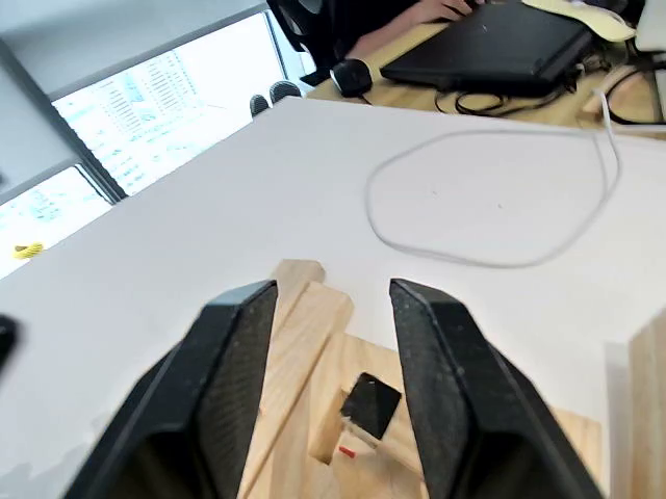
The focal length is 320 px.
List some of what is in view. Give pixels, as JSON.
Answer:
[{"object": "small black block", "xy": [372, 403]}, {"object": "board", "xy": [579, 439]}]

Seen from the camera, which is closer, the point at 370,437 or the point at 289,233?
the point at 370,437

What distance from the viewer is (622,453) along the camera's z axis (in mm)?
148

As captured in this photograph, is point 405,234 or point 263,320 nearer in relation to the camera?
point 263,320

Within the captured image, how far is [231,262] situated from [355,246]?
0.122 m

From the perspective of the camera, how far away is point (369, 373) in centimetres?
16.5

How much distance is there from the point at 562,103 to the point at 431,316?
0.450 metres

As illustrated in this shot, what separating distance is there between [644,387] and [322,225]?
9.84 inches

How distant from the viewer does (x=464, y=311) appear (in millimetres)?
73

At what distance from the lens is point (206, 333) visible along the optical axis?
0.216 feet

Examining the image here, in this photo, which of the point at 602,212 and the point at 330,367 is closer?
the point at 330,367

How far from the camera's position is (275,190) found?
378 mm

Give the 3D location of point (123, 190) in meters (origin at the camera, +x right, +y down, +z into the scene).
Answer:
(-0.817, -0.304, 1.239)

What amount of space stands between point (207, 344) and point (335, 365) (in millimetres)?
131

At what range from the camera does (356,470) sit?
0.148 meters

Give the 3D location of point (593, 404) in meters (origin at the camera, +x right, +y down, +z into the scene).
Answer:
(0.137, 0.072, 0.165)

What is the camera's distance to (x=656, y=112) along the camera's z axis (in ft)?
1.051

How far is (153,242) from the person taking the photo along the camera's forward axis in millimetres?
361
